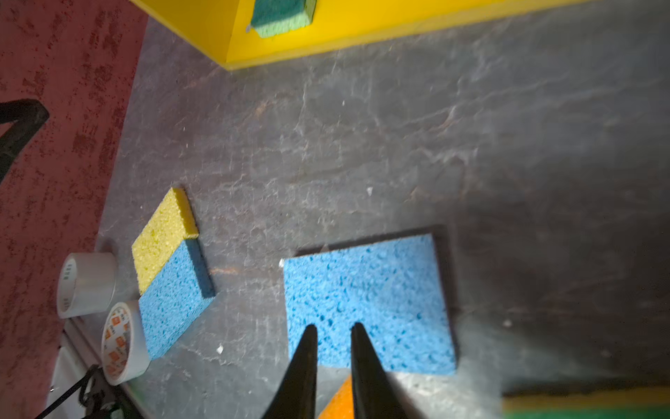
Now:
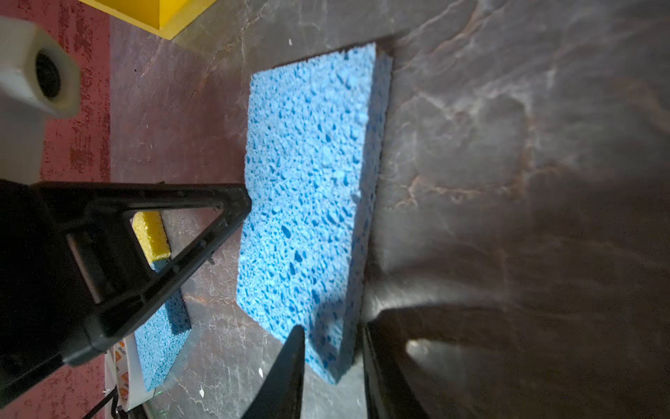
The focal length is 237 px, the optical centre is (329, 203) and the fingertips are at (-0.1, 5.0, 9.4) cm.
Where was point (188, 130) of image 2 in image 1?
[239, 140]
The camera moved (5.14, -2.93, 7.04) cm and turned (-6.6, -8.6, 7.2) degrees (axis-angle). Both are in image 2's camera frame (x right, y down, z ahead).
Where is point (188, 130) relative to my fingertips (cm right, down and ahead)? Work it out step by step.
Match in image 1: (239, 140)
Lens distortion: small
With the camera's turn undone = (239, 140) rotated by (6.6, 8.6, -7.2) degrees = (267, 123)
Disparity in x = 267 - 188 = 79 px
Pixels from centre = 267 - 329 = -62 px
Depth = (focal length · move right - pixels from centre · move ahead) / disparity = (237 · 5.14 - (-62) · 7.04) / 79 = (1218.18 - (-436.48)) / 79 = 1654.66 / 79 = 20.9 cm
Right of the camera ≈ -12.4 cm
Down from the camera ≈ -6.0 cm
Offset = (right, down, depth) - fingertips = (-12.4, -6.0, 20.9) - (-0.1, 5.0, 9.4) = (-12.3, -11.0, 11.5) cm
Would closing now pinch that exact spot? no
